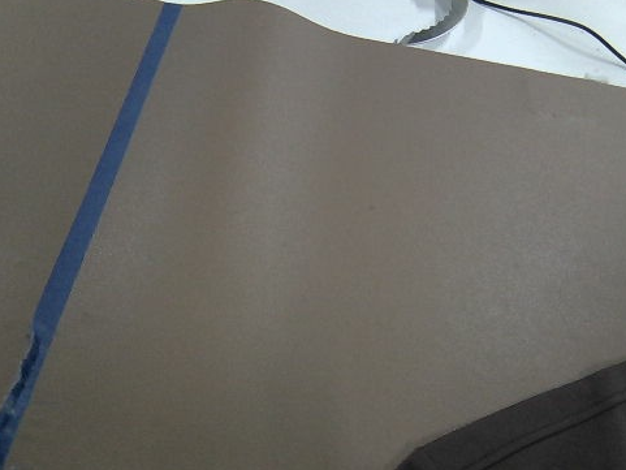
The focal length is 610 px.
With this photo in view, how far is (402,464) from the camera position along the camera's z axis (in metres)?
0.219

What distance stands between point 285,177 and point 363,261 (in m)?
0.056

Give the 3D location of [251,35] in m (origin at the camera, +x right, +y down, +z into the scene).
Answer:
(-0.033, -0.108, 0.334)

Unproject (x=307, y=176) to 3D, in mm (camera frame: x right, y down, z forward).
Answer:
(-2, -28, 288)

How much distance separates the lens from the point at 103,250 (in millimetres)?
255

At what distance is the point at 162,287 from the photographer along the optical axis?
249 millimetres

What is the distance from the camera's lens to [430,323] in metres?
0.252

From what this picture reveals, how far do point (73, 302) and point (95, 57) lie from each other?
0.139 metres

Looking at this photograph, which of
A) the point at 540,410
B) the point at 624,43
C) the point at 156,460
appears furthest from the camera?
the point at 624,43

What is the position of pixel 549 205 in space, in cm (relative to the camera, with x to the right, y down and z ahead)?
(11.6, -1.5, 29.4)

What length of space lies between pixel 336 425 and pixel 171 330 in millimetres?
74

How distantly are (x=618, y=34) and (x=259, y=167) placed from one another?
424 millimetres

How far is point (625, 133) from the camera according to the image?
327 millimetres

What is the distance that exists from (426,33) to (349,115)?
22.5cm

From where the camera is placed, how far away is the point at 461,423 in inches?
9.06

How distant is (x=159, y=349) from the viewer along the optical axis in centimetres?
23.4

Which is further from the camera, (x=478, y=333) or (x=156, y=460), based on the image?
(x=478, y=333)

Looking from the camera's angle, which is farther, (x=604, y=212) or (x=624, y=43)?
(x=624, y=43)

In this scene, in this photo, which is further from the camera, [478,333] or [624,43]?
[624,43]

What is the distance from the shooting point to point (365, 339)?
245 millimetres

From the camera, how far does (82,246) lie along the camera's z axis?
0.837 feet

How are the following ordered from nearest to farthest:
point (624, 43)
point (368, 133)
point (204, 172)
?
point (204, 172), point (368, 133), point (624, 43)
